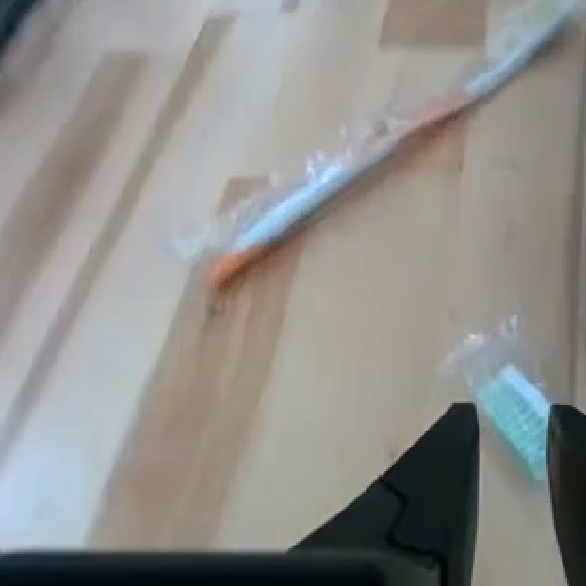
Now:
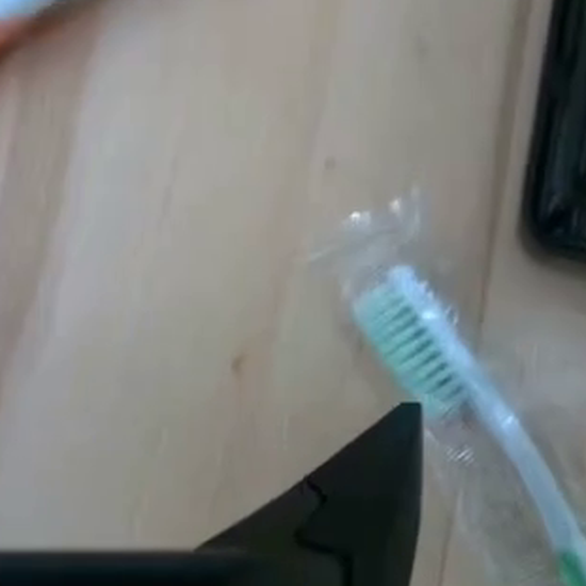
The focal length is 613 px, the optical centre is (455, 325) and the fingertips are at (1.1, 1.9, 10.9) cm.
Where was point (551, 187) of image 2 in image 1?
out of view
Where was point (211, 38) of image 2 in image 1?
[373, 243]
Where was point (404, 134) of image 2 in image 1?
[502, 283]
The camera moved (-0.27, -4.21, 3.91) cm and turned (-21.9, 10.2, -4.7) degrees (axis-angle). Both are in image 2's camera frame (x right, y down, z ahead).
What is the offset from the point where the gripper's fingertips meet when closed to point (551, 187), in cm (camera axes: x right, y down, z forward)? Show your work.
In image 1: out of view, so can't triangulate
Estimated depth ≈ 12.4 cm
Right of the camera = (x − centre x) × depth ÷ focal length = (551 − 455) × 12.4 ÷ 613 = 1.9 cm
Down from the camera = (y − centre y) × depth ÷ focal length = (187 − 325) × 12.4 ÷ 613 = -2.8 cm
From the fingertips = (right, down, depth) − fingertips = (1.9, -2.8, 12.4) − (1.1, 1.9, 10.9) = (0.8, -4.7, 1.5) cm
Would closing now pinch that exact spot? no
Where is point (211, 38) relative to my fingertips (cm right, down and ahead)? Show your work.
In image 1: (373, 243)
Lens distortion: small
Corrected for the turn = (373, 243) rotated by (21.9, -10.2, 4.7) degrees = (255, -46)
Disparity in y = -46 − 38 = -84 px
Pixels from centre = -46 − 325 = -371 px
Depth = (focal length × move down − pixels from centre × move ahead) ÷ disparity = (613 × (-4.21) − (-371) × 3.91) ÷ (-84) = (-2580.73 − (-1450.61)) ÷ (-84) = -1130.12 ÷ (-84) = 13.5 cm
Right of the camera = (x − centre x) × depth ÷ focal length = (211 − 455) × 13.5 ÷ 613 = -5.4 cm
Down from the camera = (y − centre y) × depth ÷ focal length = (38 − 325) × 13.5 ÷ 613 = -6.3 cm
From the fingertips = (right, down, depth) − fingertips = (-5.4, -6.3, 13.5) − (1.1, 1.9, 10.9) = (-6.5, -8.2, 2.6) cm
Would closing now pinch that exact spot? no
